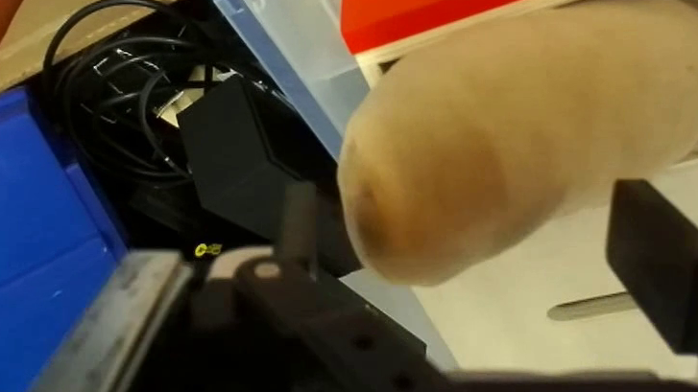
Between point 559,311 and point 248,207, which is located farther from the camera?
point 248,207

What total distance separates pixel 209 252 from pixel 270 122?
0.141 metres

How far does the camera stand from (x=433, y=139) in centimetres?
16.7

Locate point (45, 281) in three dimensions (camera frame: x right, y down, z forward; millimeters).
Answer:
(-200, 56, 469)

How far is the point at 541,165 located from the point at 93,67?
39.2 centimetres

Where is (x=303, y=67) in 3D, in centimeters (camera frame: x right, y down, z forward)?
(-2.1, -6.1, 33.1)

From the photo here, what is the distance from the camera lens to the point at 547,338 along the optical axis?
28.0 centimetres

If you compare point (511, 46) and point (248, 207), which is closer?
point (511, 46)

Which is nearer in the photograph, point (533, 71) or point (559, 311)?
point (533, 71)

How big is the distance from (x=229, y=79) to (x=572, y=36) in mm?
340

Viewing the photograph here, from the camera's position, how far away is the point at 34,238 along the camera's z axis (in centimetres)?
45.8

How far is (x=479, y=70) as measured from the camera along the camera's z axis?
0.570ft

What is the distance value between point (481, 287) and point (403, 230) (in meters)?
0.099

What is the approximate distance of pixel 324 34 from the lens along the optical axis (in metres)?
0.315

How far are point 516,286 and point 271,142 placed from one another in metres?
0.239

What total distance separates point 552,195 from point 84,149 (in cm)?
41.4

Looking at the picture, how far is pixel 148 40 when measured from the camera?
0.448 metres

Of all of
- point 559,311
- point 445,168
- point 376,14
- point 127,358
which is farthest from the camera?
point 559,311

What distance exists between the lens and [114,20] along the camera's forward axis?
466mm

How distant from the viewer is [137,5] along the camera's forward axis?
1.450 ft

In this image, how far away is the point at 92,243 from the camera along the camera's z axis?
0.477 metres

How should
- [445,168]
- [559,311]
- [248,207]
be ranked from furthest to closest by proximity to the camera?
[248,207], [559,311], [445,168]

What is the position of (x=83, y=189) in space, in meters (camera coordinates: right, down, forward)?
(-0.176, -0.005, 0.467)
